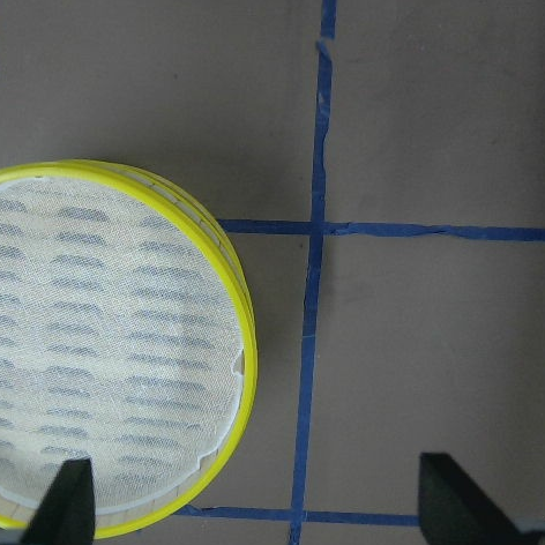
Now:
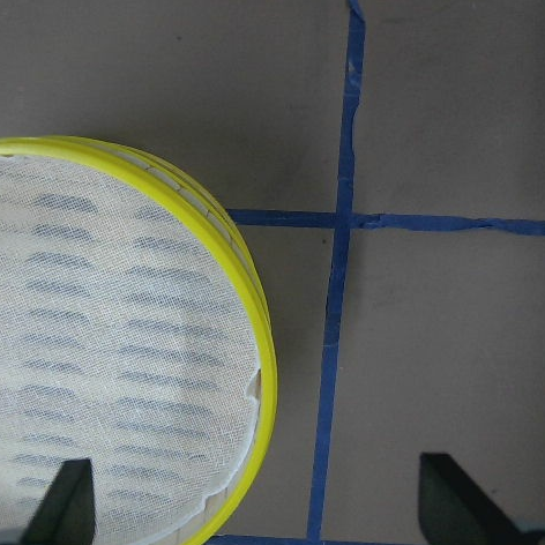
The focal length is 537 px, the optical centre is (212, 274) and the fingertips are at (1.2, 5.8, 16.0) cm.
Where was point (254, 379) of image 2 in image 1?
[238, 358]
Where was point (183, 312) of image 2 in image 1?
[180, 303]
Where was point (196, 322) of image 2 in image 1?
[191, 312]
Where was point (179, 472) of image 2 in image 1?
[178, 440]
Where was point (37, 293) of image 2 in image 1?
[60, 289]
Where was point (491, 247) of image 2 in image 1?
[444, 250]
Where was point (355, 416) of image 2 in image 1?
[331, 398]
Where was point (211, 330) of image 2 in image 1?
[204, 318]
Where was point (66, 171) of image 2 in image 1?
[84, 188]
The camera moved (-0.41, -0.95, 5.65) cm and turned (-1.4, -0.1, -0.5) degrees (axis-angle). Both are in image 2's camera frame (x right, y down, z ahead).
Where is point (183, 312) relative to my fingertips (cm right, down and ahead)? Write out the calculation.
Match in image 1: (180, 303)
Lens distortion: small
Corrected for the turn = (180, 303) rotated by (1.4, 0.1, 0.5) degrees = (181, 290)
Parallax in y = 290 - 312 = -22 px
Pixels from centre = 290 - 274 = 16 px
Depth = (focal length × move down - pixels from centre × move ahead) / parallax = (537 × (-0.95) - 16 × 5.65) / (-22) = (-510.15 - 90.4) / (-22) = -600.55 / (-22) = 27.3 cm
Right of the camera = (x - centre x) × depth / focal length = (183 - 212) × 27.3 / 537 = -1.5 cm
Down from the camera = (y - centre y) × depth / focal length = (312 - 274) × 27.3 / 537 = 1.9 cm
From the fingertips = (right, down, depth) - fingertips = (-1.5, 1.9, 27.3) - (1.2, 5.8, 16.0) = (-2.7, -3.9, 11.3) cm
Between the fingers? no
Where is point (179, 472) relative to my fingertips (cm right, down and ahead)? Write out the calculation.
Match in image 1: (178, 440)
Lens distortion: small
Corrected for the turn = (178, 440) rotated by (1.4, 0.1, 0.5) degrees = (178, 425)
Parallax in y = 425 - 472 = -47 px
Pixels from centre = 425 - 274 = 151 px
Depth = (focal length × move down - pixels from centre × move ahead) / parallax = (537 × (-0.95) - 151 × 5.65) / (-47) = (-510.15 - 853.15) / (-47) = -1363.3 / (-47) = 29.0 cm
Right of the camera = (x - centre x) × depth / focal length = (179 - 212) × 29.0 / 537 = -1.8 cm
Down from the camera = (y - centre y) × depth / focal length = (472 - 274) × 29.0 / 537 = 10.7 cm
From the fingertips = (right, down, depth) - fingertips = (-1.8, 10.7, 29.0) - (1.2, 5.8, 16.0) = (-3.0, 4.9, 13.0) cm
Between the fingers? no
